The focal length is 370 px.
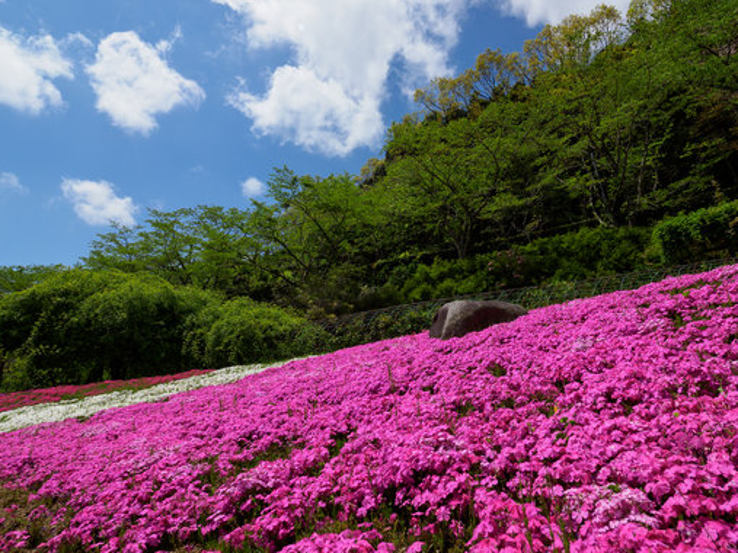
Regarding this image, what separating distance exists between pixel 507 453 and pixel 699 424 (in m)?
1.39

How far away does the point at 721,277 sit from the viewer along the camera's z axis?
534 cm

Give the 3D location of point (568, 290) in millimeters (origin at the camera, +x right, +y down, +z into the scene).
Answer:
(6270, 415, 10596)

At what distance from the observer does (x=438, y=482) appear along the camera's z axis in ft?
9.40

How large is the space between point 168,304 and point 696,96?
2872 cm

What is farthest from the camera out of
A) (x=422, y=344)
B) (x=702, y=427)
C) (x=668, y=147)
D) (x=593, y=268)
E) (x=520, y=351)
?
(x=668, y=147)

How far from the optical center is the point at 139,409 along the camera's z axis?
9973 millimetres

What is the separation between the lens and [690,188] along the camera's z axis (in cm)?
1614

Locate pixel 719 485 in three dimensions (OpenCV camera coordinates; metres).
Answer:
(2.03, 1.20, 1.85)

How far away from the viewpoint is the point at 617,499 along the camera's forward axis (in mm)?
1931

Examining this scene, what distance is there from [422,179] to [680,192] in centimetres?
1354

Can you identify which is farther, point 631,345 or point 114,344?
point 114,344

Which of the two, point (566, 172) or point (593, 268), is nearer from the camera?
point (593, 268)

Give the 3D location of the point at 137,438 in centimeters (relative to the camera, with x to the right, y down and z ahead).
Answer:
(-364, 263, 665)

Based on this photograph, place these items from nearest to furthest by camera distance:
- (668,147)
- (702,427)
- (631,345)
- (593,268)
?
(702,427) → (631,345) → (593,268) → (668,147)

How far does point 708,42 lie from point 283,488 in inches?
868

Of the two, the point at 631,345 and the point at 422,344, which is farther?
the point at 422,344

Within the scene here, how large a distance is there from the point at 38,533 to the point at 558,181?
74.4 ft

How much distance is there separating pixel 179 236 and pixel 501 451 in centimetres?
3167

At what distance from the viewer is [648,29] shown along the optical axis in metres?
16.3

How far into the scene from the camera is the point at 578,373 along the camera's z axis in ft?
13.2

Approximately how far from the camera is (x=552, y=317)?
666cm

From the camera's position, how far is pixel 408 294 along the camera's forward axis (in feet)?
60.0
